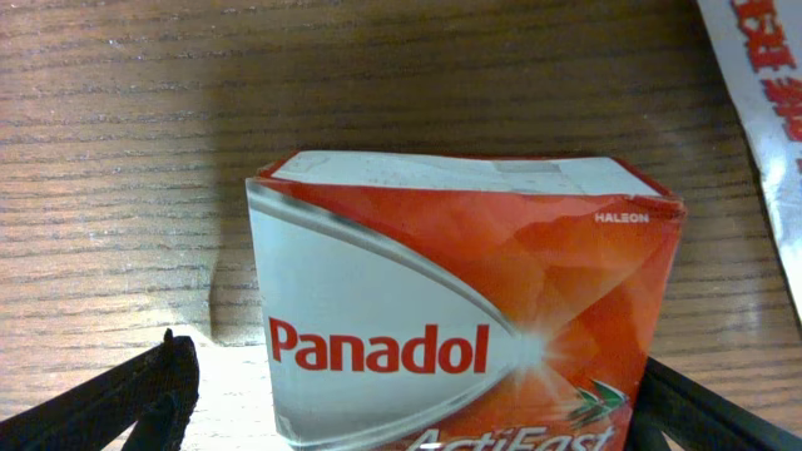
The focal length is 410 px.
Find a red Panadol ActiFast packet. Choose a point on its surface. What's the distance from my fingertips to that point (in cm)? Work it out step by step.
Where the fingertips would meet: at (396, 373), depth ≈ 9.5 cm
Red Panadol ActiFast packet: at (464, 273), depth ≈ 6.4 cm
Ahead = object depth - fingertip depth = 6.4 - 9.5 = -3.1 cm
Right of the fingertips ≈ 1.1 cm
Down from the fingertips ≈ -2.7 cm
Distance = √(ahead² + right² + down²) = √((-3.1)² + 1.1² + (-2.7)²) = 4.3 cm
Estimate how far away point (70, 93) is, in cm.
8.8
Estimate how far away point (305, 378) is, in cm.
6.9
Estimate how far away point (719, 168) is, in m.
0.094
